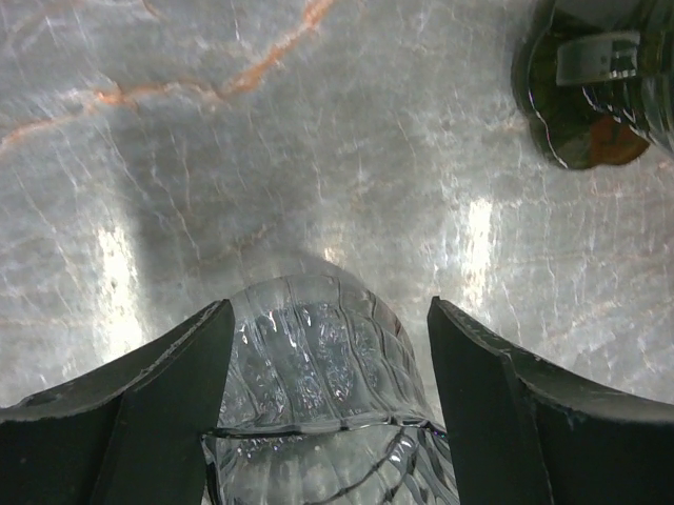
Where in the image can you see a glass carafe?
[324,421]

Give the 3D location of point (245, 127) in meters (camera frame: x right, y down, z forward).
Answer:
(-0.037, -0.051, 0.184)

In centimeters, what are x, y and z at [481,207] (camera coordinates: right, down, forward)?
(7.3, -2.2, 22.9)

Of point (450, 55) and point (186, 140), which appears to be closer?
point (186, 140)

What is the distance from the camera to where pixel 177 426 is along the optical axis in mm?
95

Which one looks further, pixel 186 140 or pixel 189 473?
pixel 186 140

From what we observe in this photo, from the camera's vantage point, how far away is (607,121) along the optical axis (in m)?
0.216

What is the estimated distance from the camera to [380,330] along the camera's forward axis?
21.8 cm

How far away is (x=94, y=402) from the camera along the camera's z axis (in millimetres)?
70

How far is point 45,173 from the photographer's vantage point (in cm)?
16.5

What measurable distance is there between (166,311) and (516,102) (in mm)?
190

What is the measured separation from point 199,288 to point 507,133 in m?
0.163

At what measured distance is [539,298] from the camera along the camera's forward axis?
0.835 ft

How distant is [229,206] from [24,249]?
7.7 cm

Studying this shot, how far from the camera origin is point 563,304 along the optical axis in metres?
0.262

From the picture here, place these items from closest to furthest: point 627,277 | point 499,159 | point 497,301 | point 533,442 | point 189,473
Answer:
point 533,442 < point 189,473 < point 499,159 < point 497,301 < point 627,277

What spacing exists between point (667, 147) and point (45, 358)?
0.820ft

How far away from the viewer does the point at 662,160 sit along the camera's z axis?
26.0cm
